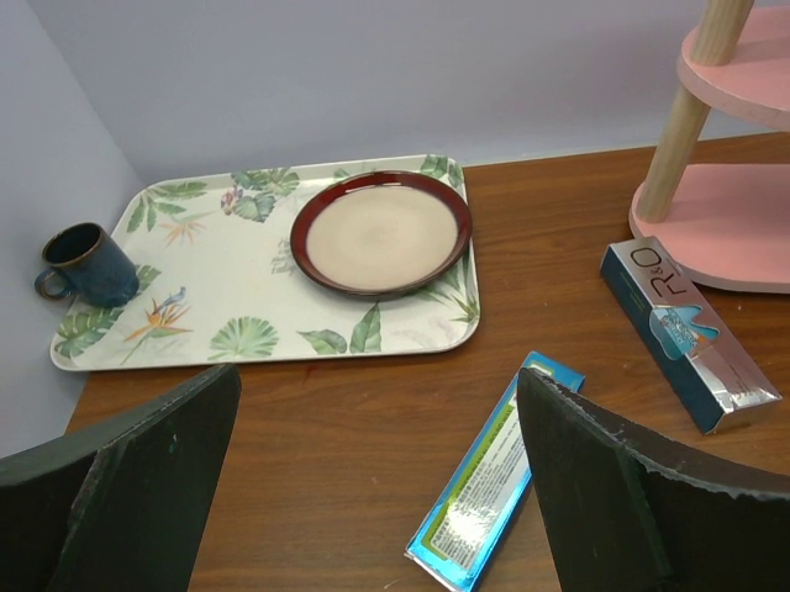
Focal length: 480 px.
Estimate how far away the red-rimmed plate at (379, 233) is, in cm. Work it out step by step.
Real span ≈ 20.2 cm
Edges: (291, 233), (470, 233)
Span in the image = 470 - 291 = 179 px
Distance = focal length · real span / span in the image = 480 · 20.2 / 179 = 54.2 cm
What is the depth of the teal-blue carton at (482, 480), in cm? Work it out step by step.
Real span ≈ 4.8 cm
Edges: (459, 466), (519, 504)
Span in the image = √((519 - 459)² + (504 - 466)²) = 71 px
Distance = focal length · real span / span in the image = 480 · 4.8 / 71 = 32.5 cm
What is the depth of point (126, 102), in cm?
60.0
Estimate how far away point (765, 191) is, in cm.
50.6
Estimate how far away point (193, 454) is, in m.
0.114
